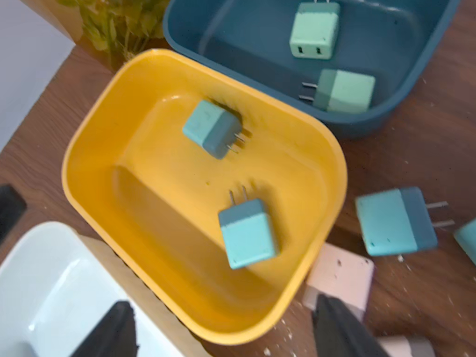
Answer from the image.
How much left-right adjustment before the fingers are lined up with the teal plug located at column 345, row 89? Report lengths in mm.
Estimate: 115 mm right.
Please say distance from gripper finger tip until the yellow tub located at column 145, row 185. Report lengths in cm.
About 26.2 cm.
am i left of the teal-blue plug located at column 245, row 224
yes
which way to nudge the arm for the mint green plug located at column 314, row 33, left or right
Hmm, right.
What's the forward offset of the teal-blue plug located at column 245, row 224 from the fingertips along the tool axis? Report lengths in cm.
About 14.2 cm along the axis.
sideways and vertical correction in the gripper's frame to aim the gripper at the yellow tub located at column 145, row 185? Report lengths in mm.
You'd move 77 mm left and 109 mm down.
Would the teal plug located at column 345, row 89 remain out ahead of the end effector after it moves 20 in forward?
no
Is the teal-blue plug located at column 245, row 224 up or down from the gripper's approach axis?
The gripper should go down.
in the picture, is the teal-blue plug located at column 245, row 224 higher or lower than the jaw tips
The teal-blue plug located at column 245, row 224 is higher in the picture.
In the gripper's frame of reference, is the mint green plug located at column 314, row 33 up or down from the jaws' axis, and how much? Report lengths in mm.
It's 38 mm up in the gripper's frame.
